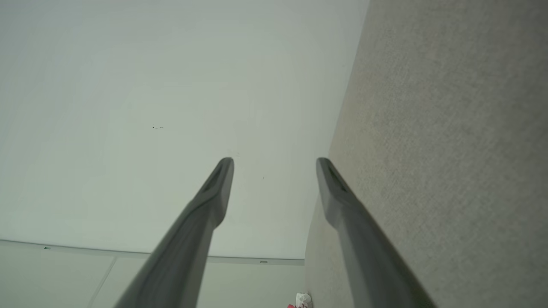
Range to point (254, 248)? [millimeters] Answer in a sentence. Measured from the camera, point (254, 248) is 1087 mm away.
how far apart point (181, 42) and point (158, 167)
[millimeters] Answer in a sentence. Taking depth into account, point (181, 42) and point (158, 167) are 461 mm apart.
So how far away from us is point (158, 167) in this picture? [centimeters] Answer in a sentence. Point (158, 167) appears at a camera distance of 77.4 cm.
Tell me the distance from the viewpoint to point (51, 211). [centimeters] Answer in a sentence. Looking through the camera, point (51, 211) is about 96.3 cm away.
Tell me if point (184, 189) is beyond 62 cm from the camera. Yep.
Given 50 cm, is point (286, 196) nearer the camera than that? Nope.
